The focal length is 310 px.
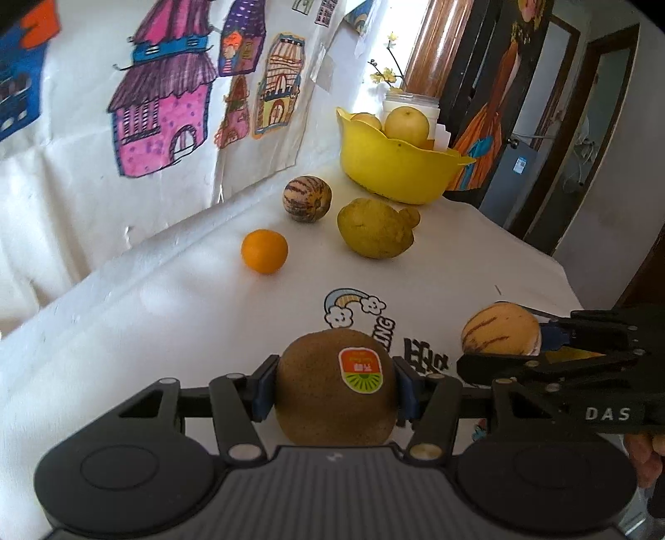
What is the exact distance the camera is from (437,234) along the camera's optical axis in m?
0.391

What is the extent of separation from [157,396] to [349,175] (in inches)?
16.09

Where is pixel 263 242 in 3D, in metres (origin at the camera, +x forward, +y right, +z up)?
(0.217, -0.052, 0.032)

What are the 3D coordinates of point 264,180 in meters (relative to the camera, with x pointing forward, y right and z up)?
(0.310, -0.075, 0.114)

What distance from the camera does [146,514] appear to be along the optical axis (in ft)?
0.114

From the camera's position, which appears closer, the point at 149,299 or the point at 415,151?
the point at 149,299

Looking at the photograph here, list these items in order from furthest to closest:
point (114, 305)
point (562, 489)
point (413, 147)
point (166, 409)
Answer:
1. point (413, 147)
2. point (114, 305)
3. point (166, 409)
4. point (562, 489)

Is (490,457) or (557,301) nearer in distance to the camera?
(490,457)

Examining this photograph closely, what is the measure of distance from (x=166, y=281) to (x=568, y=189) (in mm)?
2521

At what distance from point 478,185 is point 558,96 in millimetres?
1468

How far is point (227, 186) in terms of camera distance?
0.763 ft

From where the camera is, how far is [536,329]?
0.151m

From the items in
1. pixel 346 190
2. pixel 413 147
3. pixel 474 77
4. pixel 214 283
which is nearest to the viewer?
pixel 214 283

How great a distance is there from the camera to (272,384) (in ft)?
0.383

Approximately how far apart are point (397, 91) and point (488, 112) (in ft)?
2.289

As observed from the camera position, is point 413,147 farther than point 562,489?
Yes

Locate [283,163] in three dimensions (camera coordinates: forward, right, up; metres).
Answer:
(0.333, -0.060, 0.143)

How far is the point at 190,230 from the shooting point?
0.715 ft

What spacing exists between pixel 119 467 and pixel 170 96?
0.181 metres

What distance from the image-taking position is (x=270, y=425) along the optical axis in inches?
5.58

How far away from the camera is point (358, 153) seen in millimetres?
394

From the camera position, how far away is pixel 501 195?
5.463 feet

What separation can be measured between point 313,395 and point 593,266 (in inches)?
57.50
